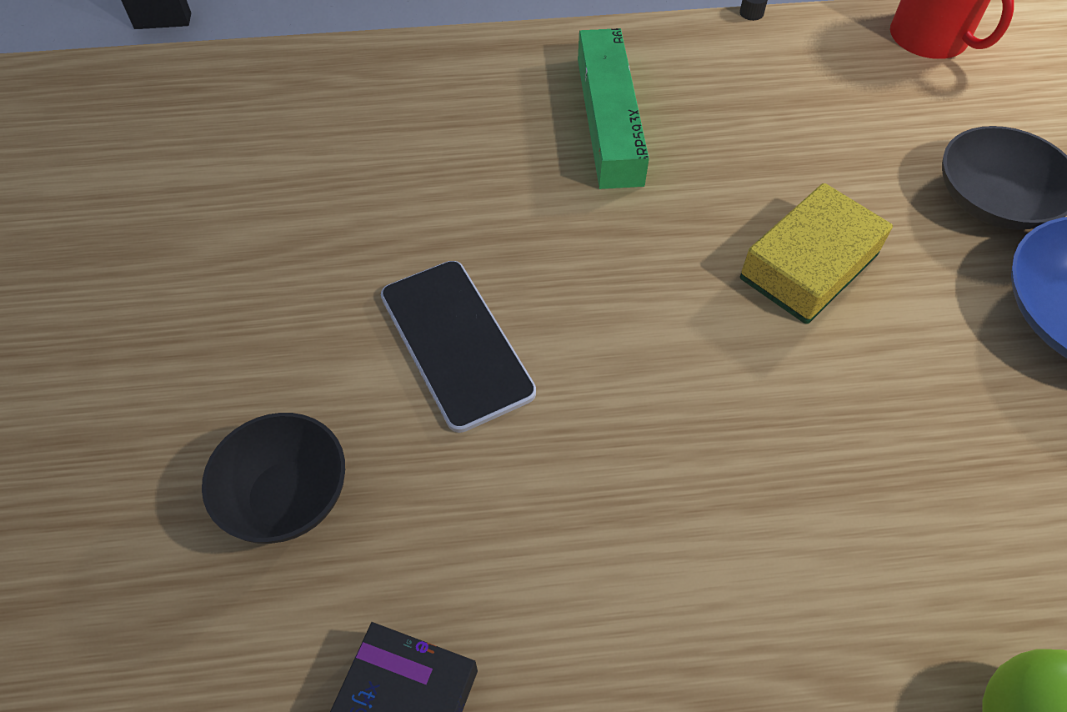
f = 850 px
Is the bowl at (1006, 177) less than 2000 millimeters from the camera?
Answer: Yep.
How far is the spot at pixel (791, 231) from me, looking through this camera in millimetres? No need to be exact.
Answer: About 711 millimeters.
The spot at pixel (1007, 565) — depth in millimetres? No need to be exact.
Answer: About 594 millimeters.
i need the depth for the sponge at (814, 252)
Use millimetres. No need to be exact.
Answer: About 699 millimeters.
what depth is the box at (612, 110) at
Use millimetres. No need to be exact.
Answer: About 796 millimeters.
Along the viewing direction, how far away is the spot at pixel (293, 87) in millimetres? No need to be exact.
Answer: About 868 millimeters.
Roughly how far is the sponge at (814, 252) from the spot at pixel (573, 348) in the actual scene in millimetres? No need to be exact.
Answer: About 214 millimeters.
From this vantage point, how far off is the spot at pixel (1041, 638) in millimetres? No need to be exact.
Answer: About 566 millimeters.
